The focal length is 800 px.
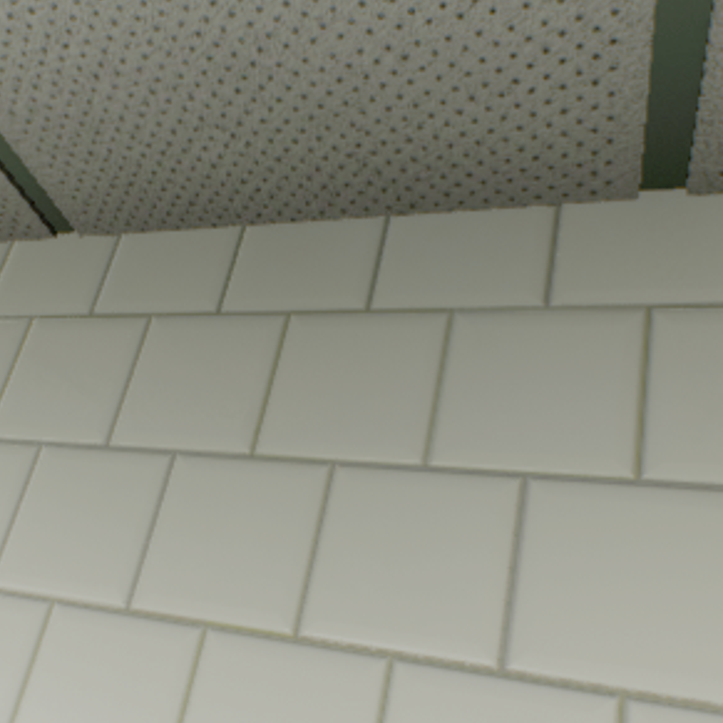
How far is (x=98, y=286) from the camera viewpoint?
4.60 feet

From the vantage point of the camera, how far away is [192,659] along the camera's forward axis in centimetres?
97

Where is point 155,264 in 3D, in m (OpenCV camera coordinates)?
(-0.37, -0.16, 1.39)

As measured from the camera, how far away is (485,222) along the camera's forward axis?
1.26 metres

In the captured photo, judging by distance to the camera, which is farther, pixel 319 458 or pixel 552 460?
pixel 319 458

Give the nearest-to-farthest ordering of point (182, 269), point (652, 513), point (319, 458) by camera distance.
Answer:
point (652, 513)
point (319, 458)
point (182, 269)

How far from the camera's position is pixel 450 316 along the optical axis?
3.87ft

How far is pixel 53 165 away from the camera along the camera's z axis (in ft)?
4.38

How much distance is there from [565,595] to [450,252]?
21.4 inches

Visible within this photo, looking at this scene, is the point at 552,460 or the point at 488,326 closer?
the point at 552,460

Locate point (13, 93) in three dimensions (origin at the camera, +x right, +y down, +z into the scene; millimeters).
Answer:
(-532, -400, 1216)

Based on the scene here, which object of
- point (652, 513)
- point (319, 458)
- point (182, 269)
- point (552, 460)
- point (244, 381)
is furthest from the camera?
point (182, 269)

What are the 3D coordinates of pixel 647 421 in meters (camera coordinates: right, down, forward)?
(0.34, 0.08, 1.02)

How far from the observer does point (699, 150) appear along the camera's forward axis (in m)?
1.13

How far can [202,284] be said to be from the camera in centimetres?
134

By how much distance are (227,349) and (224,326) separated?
0.05m

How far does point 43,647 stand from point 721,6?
1.12 m

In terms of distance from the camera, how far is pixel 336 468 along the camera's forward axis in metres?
1.08

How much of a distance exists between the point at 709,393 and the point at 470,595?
374 millimetres

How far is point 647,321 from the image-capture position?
43.4 inches

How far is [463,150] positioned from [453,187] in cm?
7

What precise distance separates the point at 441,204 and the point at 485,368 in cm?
30

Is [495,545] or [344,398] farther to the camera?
[344,398]
